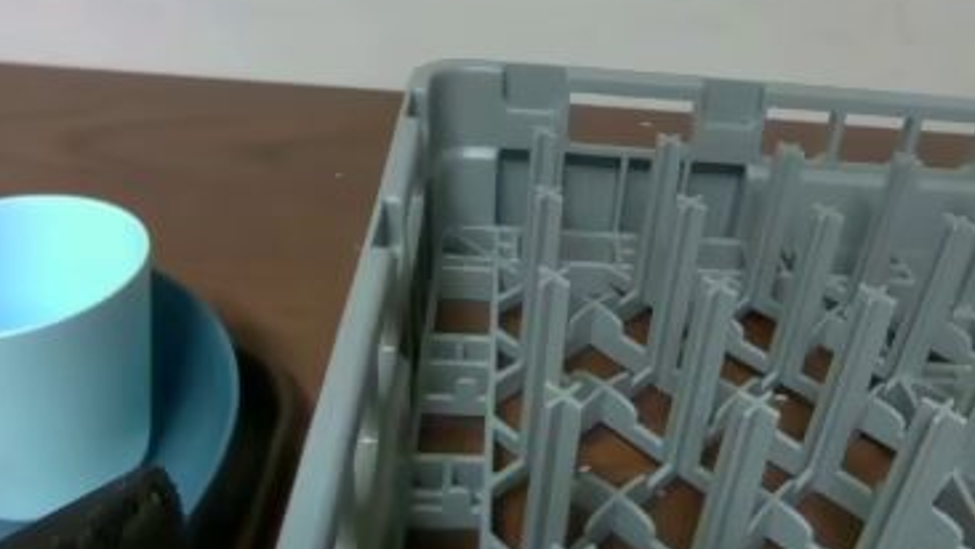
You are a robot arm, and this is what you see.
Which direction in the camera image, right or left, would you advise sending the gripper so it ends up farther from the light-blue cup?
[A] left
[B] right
[B] right
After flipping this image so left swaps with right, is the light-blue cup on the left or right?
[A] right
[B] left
[A] right
